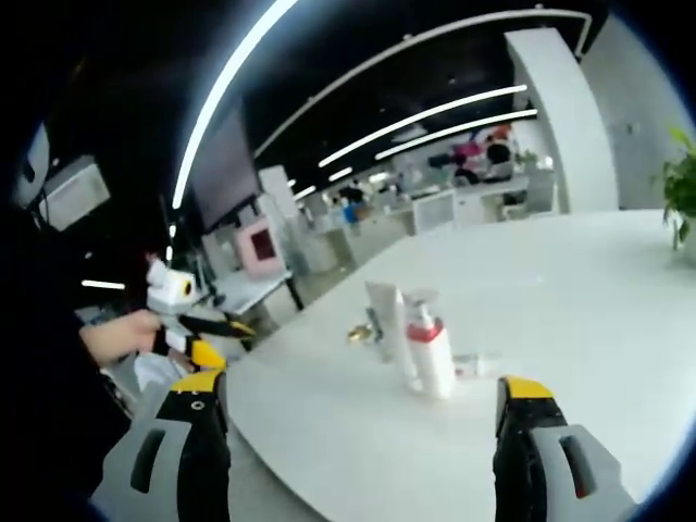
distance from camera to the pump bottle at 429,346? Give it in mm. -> approx. 253 mm
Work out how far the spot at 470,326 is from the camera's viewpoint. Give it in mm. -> approx. 413 mm
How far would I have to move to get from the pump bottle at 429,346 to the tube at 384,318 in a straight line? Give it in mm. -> approx. 71 mm
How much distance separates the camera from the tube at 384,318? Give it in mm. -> approx. 296 mm
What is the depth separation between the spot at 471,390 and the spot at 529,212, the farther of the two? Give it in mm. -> approx. 1446 mm
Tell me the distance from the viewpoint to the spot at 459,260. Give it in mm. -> approx. 731 mm
